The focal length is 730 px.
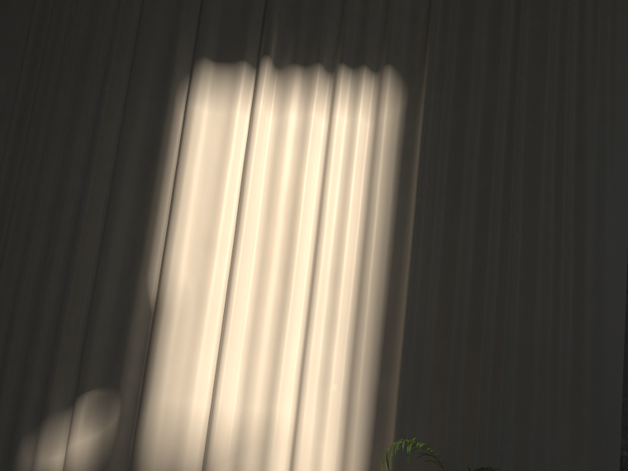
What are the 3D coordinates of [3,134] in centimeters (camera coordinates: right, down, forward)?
(-271, -87, 653)

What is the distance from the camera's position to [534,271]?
17.9ft

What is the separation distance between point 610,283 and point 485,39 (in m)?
2.22

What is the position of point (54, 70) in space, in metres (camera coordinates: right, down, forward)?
(-2.28, -1.43, 6.64)

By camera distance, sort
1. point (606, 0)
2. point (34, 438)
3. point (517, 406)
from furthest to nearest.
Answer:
point (606, 0), point (34, 438), point (517, 406)

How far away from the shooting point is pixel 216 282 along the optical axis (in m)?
5.82

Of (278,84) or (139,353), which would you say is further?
(278,84)

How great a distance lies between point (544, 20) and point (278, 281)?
9.85ft

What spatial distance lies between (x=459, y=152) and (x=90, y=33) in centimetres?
340

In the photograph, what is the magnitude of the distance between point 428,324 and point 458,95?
1895 millimetres

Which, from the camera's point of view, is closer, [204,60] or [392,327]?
[392,327]

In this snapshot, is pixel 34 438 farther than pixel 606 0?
No

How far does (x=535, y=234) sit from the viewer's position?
5.53 meters

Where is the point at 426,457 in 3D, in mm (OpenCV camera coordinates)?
(831, 1629, 5191)

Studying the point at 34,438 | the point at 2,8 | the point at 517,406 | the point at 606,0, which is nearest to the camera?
the point at 517,406

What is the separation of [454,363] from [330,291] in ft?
3.61

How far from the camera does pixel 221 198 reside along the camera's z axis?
236 inches

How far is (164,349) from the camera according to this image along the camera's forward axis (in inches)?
223

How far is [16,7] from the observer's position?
22.5 ft

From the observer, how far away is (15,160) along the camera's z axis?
6.42 m

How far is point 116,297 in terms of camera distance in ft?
19.4

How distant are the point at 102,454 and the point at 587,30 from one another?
508cm

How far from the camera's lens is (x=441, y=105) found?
19.6 ft
